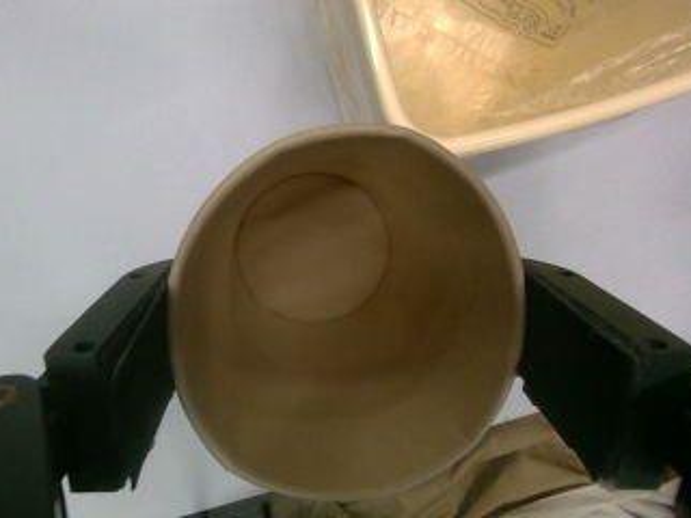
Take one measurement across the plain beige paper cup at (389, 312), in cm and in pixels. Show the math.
True span: about 6.3 cm
Endpoints: (171, 312), (521, 312)
Apparent span = 521 - 171 = 350 px
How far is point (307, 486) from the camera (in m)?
0.085
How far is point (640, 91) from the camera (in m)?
0.189
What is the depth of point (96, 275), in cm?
33.2
